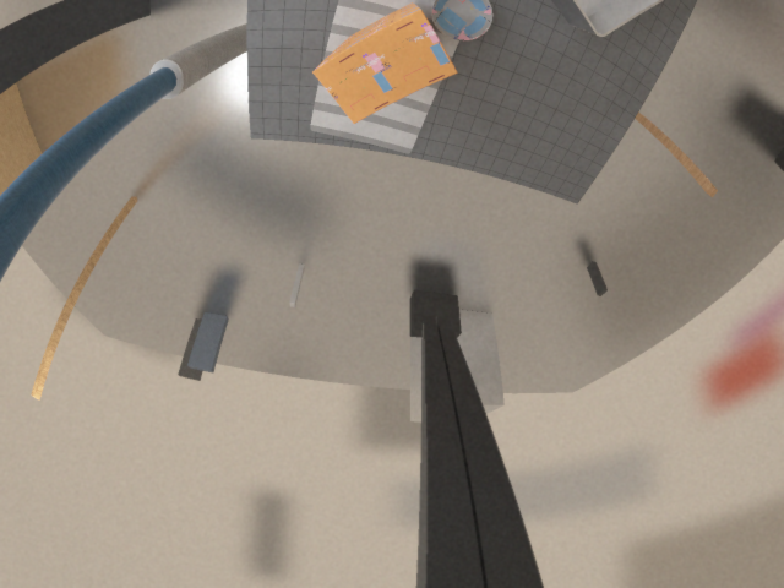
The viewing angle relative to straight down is 56°.
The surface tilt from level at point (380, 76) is 0°.
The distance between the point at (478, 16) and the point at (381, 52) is 28 cm.
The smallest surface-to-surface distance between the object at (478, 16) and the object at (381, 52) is 1 cm.
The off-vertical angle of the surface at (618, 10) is 0°.
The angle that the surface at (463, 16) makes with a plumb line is 90°.
